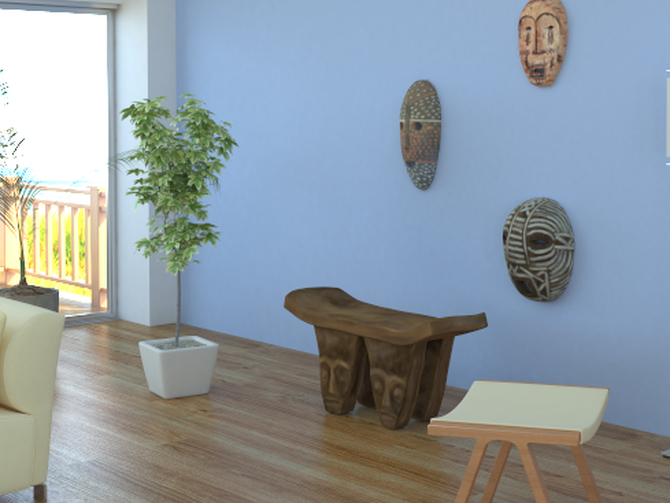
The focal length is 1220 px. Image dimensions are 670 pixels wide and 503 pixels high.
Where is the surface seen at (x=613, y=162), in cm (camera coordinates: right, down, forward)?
(117, -37, 502)

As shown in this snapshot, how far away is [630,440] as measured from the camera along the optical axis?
16.0 ft

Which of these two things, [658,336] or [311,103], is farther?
[311,103]

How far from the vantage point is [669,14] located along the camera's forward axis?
15.5 feet

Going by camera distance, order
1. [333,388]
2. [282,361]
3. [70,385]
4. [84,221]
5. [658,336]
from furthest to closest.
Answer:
[84,221]
[282,361]
[70,385]
[333,388]
[658,336]

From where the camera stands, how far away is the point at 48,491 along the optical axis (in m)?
4.43

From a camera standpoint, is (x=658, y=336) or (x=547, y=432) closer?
(x=547, y=432)

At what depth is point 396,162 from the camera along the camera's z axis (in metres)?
6.08

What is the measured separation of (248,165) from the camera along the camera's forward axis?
23.2ft

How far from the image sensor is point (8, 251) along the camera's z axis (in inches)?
295

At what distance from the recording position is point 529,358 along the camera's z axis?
5491 millimetres

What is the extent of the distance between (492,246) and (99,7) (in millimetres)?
3332

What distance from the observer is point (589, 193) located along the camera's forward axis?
16.9 ft

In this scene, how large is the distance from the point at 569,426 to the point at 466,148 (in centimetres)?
238

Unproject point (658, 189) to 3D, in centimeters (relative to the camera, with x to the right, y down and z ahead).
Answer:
(131, -25, 486)

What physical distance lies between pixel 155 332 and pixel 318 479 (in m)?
3.15

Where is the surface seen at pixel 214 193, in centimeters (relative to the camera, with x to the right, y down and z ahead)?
(-72, -35, 737)

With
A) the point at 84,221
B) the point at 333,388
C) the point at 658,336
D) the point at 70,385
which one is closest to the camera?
the point at 658,336

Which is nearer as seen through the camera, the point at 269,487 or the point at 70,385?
the point at 269,487

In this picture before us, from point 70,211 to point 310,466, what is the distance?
3606 mm

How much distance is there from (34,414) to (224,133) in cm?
191

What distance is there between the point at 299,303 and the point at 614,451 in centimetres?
157

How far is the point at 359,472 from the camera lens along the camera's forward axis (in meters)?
4.56
